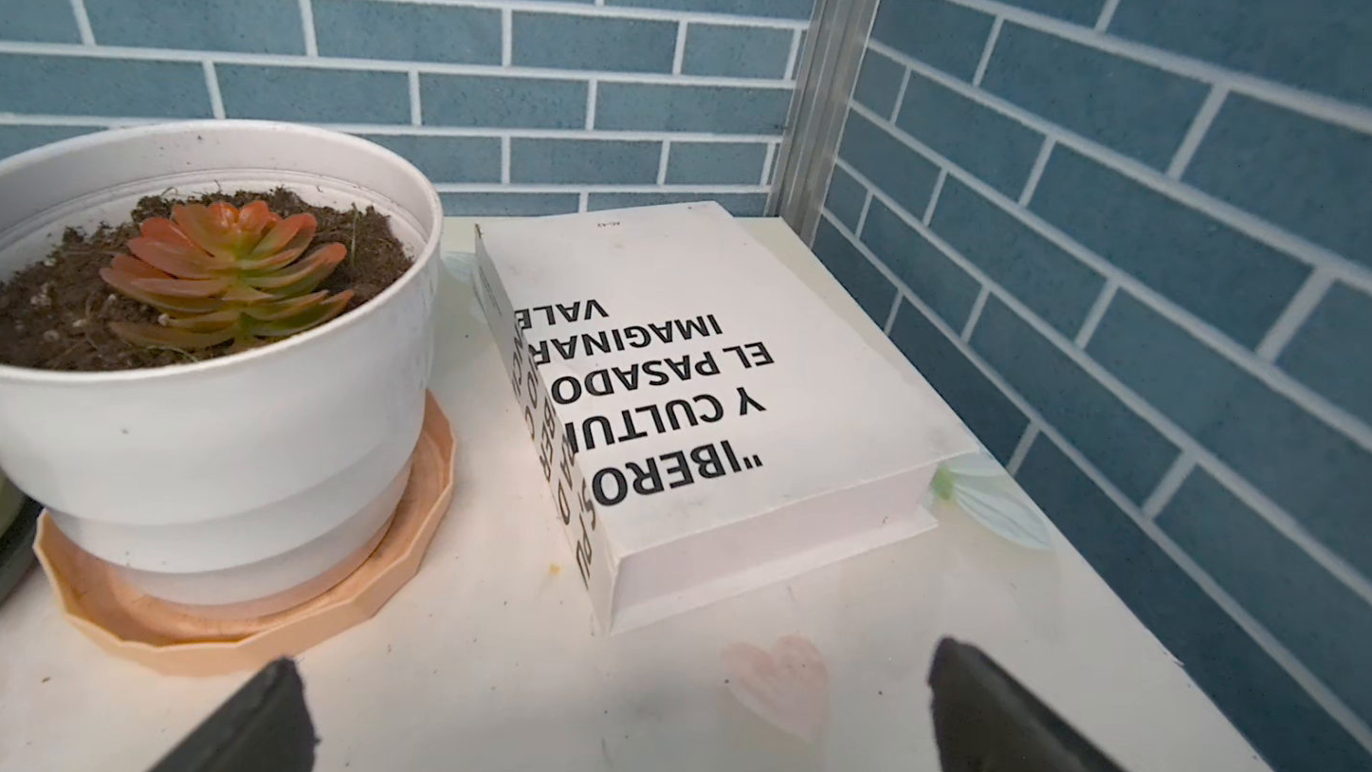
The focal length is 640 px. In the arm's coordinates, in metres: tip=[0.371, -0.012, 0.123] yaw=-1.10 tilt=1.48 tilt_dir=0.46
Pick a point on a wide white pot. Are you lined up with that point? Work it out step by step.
Wide white pot: pixel (198, 413)
Going straight down, the gripper lands: below the picture
Gap right in the picture: about -0.092 m
Gap up in the picture: about 0.057 m
Picture right, in the arm's axes = (cos(yaw), sin(yaw)) = (cos(-1.10), sin(-1.10)) = (0.454, -0.891)
Picture up, in the arm's axes = (-sin(yaw), cos(yaw)) = (0.891, 0.454)
Move = gap right * picture right + gap up * picture up = -0.092 * (0.454, -0.891) + 0.057 * (0.891, 0.454) = (0.009, 0.108) m
Goal = tip + move = (0.371, -0.012) + (0.009, 0.108) = (0.380, 0.096) m
Distance to move = sqrt(0.009^2 + 0.108^2) = 0.108 m
Lined up (within 0.02 m)? 0.108 >= 0.02, so no
